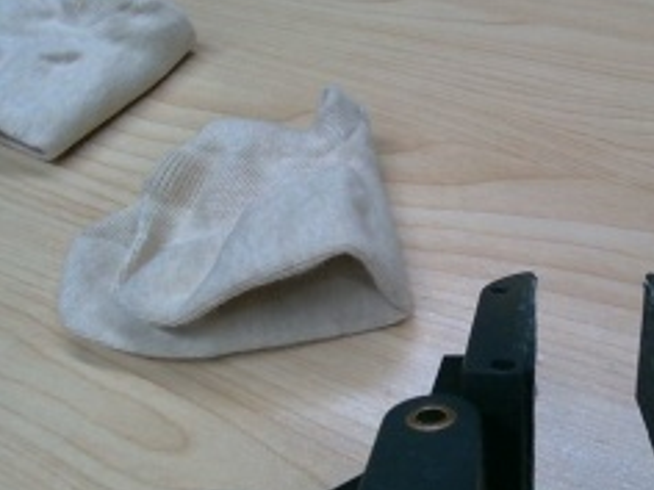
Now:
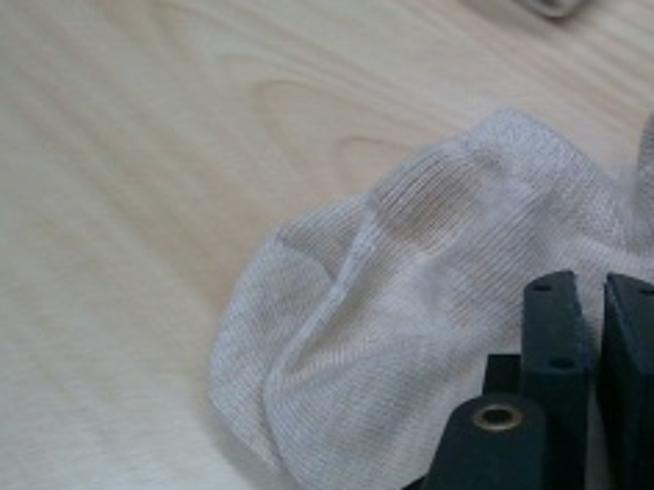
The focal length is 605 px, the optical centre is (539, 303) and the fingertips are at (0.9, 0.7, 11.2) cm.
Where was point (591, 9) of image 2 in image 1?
[90, 147]
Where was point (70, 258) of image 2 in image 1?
out of view
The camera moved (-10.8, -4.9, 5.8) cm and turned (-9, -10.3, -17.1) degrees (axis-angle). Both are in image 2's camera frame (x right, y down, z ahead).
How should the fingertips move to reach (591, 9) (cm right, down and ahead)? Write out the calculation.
Same point in image 1: (90, 147)
Lens distortion: small
Corrected for the turn = (90, 147) rotated by (9, 10.3, 17.1) degrees = (290, -45)
Parallax in x = 290 − 591 = -301 px
Pixels from centre = 290 − 539 = -249 px
Depth = (focal length × move right − pixels from centre × move ahead) / parallax = (605 × (-10.8) − (-249) × 5.8) / (-301) = (-6534 − (-1444.2)) / (-301) = -5089.8 / (-301) = 16.9 cm
Right of the camera = (x − centre x) × depth / focal length = (591 − 539) × 16.9 / 605 = 1.5 cm
Down from the camera = (y − centre y) × depth / focal length = (9 − 303) × 16.9 / 605 = -8.2 cm
From the fingertips = (right, down, depth) − fingertips = (1.5, -8.2, 16.9) − (0.9, 0.7, 11.2) = (0.6, -8.9, 5.7) cm
Is that point where the fingertips would close? no
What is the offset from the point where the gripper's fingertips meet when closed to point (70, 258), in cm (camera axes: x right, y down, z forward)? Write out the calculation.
Same point in image 1: out of view, so can't triangulate
Estimated depth ≈ 12.4 cm
Right of the camera = (x − centre x) × depth / focal length = (70 − 539) × 12.4 / 605 = -9.6 cm
Down from the camera = (y − centre y) × depth / focal length = (258 − 303) × 12.4 / 605 = -0.9 cm
From the fingertips = (right, down, depth) − fingertips = (-9.6, -0.9, 12.4) − (0.9, 0.7, 11.2) = (-10.5, -1.6, 1.2) cm
Is that point where the fingertips would close? no
